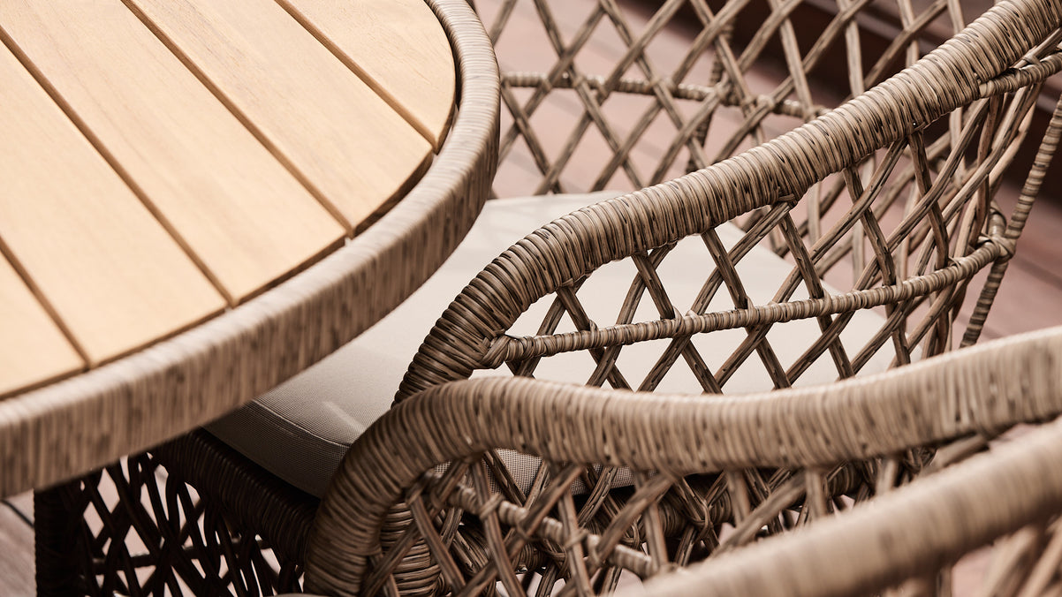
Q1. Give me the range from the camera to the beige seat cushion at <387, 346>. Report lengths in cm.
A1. 128.5 centimeters

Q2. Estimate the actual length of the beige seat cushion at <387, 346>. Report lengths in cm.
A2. 45.3 centimeters

